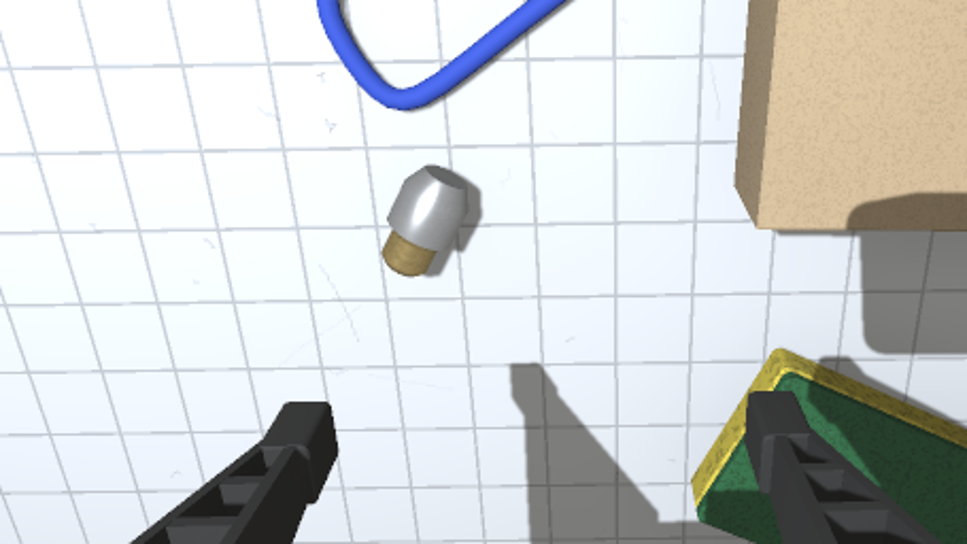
- Is the sponge located at [880, 443] less than 100 mm away from the gripper tips or not?
- no
- Is the box located at [957, 49] less than 300 mm away from the gripper tips or not?
- yes
- Is the plug less than 170 mm away from the gripper tips or not?
- yes
